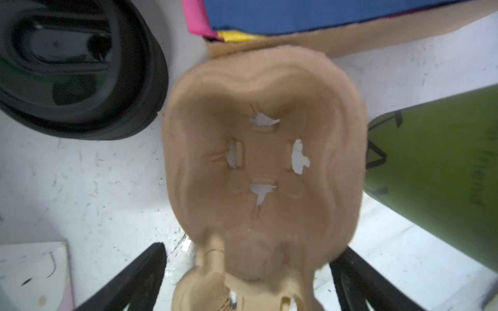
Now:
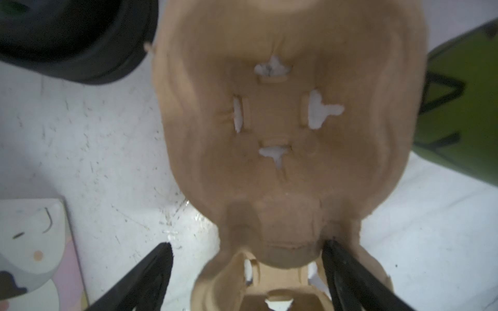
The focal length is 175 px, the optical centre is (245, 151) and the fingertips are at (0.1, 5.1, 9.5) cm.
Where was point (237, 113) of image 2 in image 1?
[231, 153]
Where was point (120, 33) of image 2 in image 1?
[141, 109]
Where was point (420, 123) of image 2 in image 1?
[367, 176]
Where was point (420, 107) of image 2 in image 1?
[365, 164]
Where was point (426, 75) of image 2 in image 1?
[367, 143]
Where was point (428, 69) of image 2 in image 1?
[368, 138]
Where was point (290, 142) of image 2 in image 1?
[276, 183]
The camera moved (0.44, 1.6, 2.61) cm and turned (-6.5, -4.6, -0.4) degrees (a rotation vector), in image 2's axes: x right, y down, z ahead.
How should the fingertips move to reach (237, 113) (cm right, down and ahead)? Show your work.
Same point in image 1: (231, 153)
Lens distortion: small, but non-square pixels can throw off triangulation
Estimated depth ≈ 10.9 cm
Right of the camera ≈ -0.5 cm
Down from the camera ≈ -2.2 cm
Offset = (right, down, depth) − fingertips = (-0.5, -2.2, 10.9) − (0.1, 5.1, 9.5) = (-0.6, -7.3, 1.4) cm
If I closed now, would that point be between the fingertips? no
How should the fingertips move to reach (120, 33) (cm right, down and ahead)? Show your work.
Same point in image 1: (141, 109)
Lens distortion: small
Corrected for the turn = (141, 109) rotated by (6.5, 4.6, 0.4) degrees = (156, 89)
Disparity in y = 89 − 33 = 56 px
Pixels from centre = 89 − 151 = -62 px
Depth = (focal length × move down − pixels from centre × move ahead) / disparity = (175 × 1.6 − (-62) × 2.61) / 56 = (280 − (-161.82)) / 56 = 441.82 / 56 = 7.9 cm
Right of the camera ≈ -5.7 cm
Down from the camera ≈ -5.0 cm
Offset = (right, down, depth) − fingertips = (-5.7, -5.0, 7.9) − (0.1, 5.1, 9.5) = (-5.8, -10.1, -1.6) cm
If I closed now, would that point be between the fingertips? no
